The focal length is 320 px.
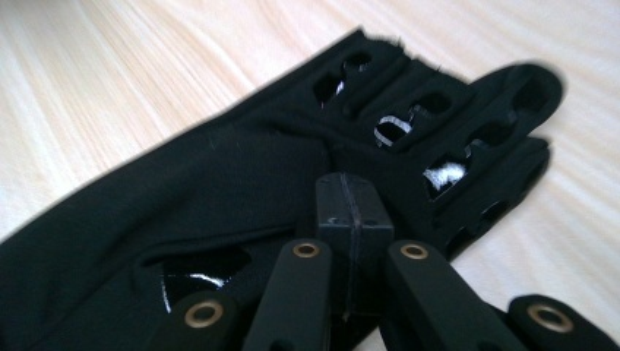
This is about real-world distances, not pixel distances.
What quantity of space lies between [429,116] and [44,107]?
0.171 metres

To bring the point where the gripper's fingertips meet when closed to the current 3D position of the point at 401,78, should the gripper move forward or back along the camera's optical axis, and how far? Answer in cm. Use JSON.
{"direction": "forward", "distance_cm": 2.5}

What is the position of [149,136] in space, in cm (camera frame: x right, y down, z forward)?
(-6.9, -1.7, 13.7)

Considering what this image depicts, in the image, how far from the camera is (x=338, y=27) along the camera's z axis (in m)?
0.157

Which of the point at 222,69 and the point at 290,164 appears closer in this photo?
the point at 290,164

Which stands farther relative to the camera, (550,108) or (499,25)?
(499,25)

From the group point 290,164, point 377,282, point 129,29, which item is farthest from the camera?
point 129,29

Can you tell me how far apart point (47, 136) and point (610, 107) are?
245mm

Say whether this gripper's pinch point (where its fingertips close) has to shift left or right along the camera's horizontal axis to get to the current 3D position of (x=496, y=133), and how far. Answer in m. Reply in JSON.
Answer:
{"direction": "right", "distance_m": 0.059}

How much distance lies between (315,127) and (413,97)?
0.042m

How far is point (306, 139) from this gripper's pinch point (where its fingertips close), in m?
0.025

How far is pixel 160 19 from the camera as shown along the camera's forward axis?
0.165 meters

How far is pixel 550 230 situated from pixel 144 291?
14.1cm

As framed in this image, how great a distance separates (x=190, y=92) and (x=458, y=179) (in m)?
0.118

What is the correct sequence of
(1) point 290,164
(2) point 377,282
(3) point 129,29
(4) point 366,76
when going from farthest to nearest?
(3) point 129,29
(4) point 366,76
(1) point 290,164
(2) point 377,282

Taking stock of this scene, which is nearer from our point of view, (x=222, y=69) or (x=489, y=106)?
(x=489, y=106)

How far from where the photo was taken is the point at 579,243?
0.114m

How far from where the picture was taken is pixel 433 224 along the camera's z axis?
0.098 metres

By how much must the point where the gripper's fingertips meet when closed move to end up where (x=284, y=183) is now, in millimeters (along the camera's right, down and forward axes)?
(-18, -4, 1)

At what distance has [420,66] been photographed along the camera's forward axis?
0.460ft

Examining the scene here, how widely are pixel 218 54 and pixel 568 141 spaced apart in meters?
0.159

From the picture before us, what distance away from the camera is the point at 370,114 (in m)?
0.127

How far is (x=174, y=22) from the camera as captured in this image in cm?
16.4

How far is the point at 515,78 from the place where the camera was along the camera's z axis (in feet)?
0.422

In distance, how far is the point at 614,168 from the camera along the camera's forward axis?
12.5 cm

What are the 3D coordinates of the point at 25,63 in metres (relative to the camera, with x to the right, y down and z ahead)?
(-0.141, -0.056, 0.157)

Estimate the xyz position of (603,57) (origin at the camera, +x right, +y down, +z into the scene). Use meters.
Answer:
(0.135, -0.054, 0.145)
